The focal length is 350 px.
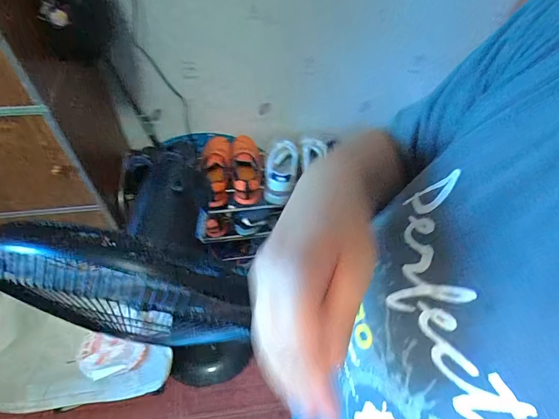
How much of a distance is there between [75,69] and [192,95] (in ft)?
0.932

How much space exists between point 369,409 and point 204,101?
0.947 metres

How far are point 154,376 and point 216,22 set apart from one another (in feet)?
2.920

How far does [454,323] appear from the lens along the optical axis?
202 millimetres

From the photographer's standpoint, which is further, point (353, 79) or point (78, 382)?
point (353, 79)

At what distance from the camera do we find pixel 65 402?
93.3 cm

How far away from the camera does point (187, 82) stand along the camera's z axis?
95.0cm

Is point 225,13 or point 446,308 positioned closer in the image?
point 446,308

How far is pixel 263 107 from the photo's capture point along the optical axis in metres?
1.038

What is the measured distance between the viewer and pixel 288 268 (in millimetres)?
169

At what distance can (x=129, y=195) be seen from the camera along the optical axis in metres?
0.892

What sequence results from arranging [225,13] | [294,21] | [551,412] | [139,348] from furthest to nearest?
1. [139,348]
2. [294,21]
3. [225,13]
4. [551,412]

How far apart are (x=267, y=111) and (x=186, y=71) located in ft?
0.866

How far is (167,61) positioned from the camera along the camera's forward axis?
871 millimetres

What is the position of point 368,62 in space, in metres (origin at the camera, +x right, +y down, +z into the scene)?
(0.277, -0.456, 1.095)

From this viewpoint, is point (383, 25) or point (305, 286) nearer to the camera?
point (305, 286)

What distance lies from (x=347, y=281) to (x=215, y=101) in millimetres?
947

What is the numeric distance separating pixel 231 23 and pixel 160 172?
403 mm

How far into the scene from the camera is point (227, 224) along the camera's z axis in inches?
42.55

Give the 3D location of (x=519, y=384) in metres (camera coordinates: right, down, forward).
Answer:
(0.117, 0.085, 0.173)

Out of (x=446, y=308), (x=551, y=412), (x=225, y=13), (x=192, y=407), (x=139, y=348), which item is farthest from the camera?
(x=192, y=407)

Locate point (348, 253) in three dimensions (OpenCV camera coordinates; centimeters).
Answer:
(3.6, 2.3, 18.1)

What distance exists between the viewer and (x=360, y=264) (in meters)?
0.184
